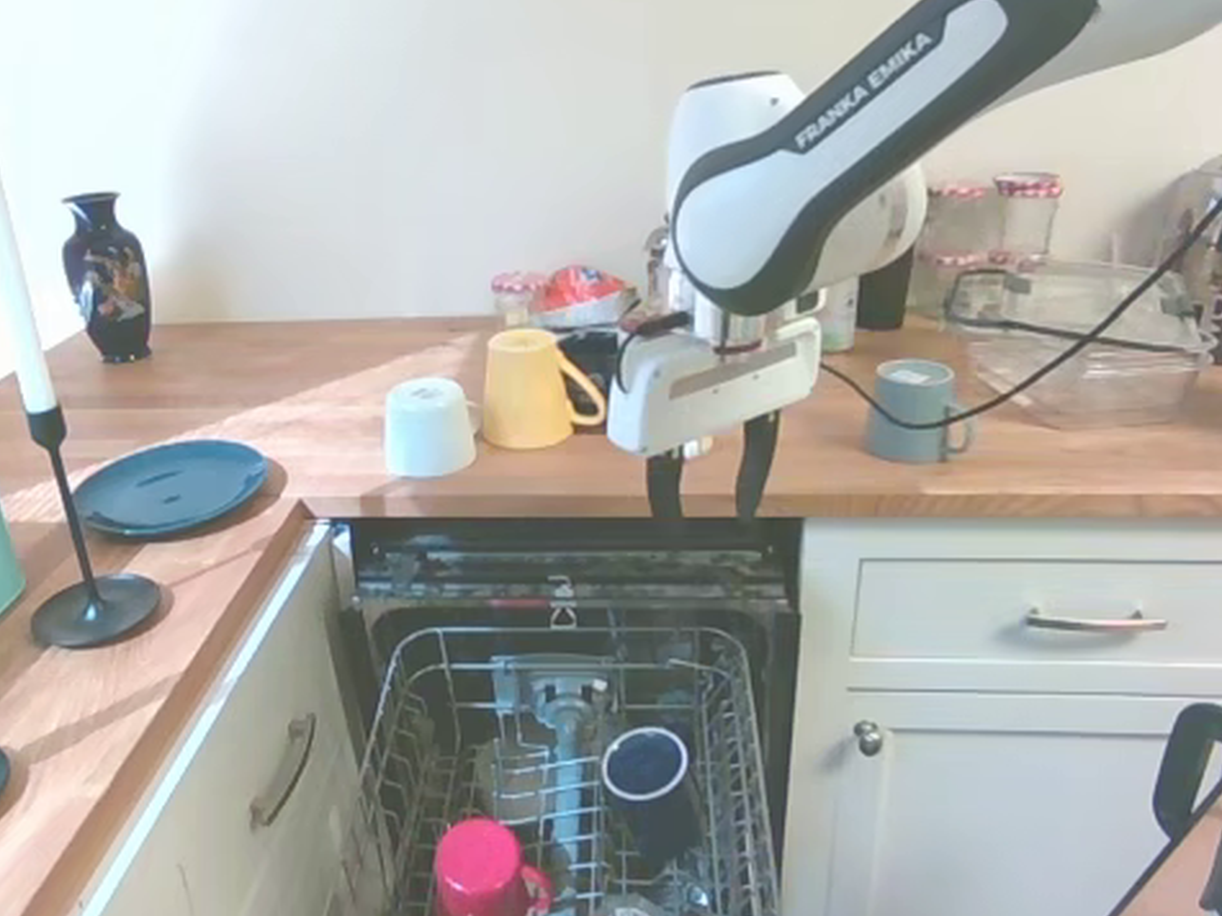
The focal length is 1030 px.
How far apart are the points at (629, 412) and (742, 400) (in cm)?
11.0
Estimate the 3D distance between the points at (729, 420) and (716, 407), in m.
0.021
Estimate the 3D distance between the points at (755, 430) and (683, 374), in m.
0.116
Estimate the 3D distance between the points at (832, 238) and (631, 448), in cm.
21.7
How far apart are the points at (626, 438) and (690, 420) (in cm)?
5.7
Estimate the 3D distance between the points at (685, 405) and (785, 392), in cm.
11.1
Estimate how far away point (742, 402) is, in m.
0.786
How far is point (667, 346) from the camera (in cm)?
73.8
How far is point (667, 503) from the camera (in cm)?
78.8
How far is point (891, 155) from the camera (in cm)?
52.4
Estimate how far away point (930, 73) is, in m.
0.502
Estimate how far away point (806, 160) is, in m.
0.552
